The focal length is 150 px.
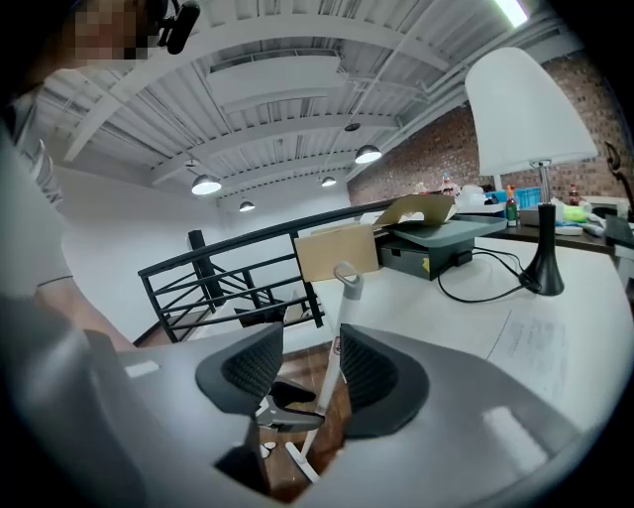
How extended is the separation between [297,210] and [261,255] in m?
2.318

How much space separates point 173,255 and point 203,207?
222.3 centimetres

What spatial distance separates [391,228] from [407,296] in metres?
0.225

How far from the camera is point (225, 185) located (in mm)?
3925

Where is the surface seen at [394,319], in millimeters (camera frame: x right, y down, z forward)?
(128, 107, 199)

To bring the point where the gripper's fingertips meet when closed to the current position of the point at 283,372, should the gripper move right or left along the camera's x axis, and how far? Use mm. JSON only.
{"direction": "left", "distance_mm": 191}

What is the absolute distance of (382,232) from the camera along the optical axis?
17.56 inches

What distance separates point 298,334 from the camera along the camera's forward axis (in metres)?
1.122

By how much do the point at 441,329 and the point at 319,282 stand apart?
31.8 centimetres

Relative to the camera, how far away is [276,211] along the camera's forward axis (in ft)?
19.011

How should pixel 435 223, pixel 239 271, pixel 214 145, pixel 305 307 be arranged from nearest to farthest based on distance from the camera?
pixel 435 223 → pixel 239 271 → pixel 214 145 → pixel 305 307

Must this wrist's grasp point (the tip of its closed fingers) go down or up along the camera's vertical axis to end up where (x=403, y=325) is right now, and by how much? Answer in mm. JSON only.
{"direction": "down", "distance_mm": 56}

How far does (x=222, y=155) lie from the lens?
106.95 inches

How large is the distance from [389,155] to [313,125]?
2.265 metres

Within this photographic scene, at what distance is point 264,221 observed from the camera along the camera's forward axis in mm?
5778

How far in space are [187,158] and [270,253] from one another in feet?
13.880

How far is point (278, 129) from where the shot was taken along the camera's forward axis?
87.91 inches

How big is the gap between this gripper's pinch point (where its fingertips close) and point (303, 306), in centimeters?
565.7

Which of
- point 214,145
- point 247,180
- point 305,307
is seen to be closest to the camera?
point 214,145

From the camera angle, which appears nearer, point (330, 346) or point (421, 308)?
point (421, 308)

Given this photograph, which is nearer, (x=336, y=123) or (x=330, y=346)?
(x=330, y=346)

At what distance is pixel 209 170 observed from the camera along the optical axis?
3088 mm

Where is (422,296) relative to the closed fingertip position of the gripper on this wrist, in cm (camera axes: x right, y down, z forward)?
(20.7, 2.9, 11.9)

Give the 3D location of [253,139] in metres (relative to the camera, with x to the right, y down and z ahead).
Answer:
(-1.042, -1.982, 2.199)

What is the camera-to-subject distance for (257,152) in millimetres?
3122

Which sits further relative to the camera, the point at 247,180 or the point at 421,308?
the point at 247,180

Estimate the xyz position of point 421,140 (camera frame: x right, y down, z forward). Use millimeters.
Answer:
(2269, -2271, 2238)
